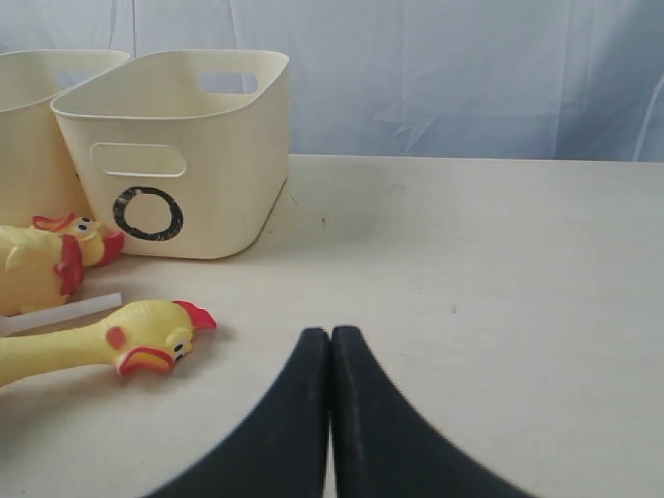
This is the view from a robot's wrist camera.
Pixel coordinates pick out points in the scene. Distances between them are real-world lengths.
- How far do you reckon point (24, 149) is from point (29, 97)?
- 9.6in
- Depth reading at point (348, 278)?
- 18.0in
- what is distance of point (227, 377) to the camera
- 14.3in
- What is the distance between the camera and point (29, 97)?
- 25.2in
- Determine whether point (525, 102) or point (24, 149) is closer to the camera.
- Point (24, 149)
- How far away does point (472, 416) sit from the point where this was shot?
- 13.0in
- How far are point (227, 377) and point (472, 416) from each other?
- 6.6in
